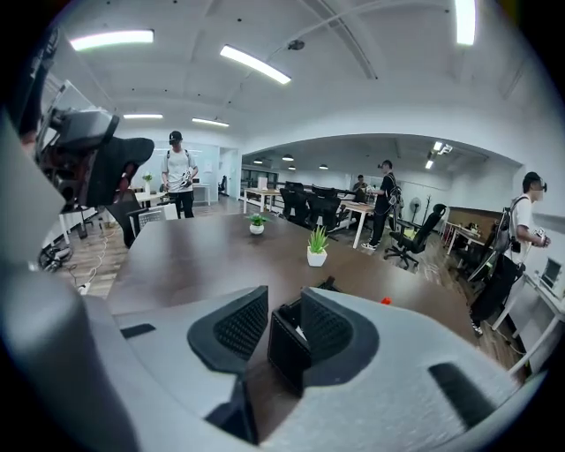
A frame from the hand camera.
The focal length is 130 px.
shallower of the spot at <173, 252> and the spot at <251, 139> = spot at <173, 252>
shallower of the spot at <175, 290> and the spot at <363, 235> = spot at <175, 290>
shallower of the spot at <284, 208> and the spot at <235, 250> = spot at <235, 250>
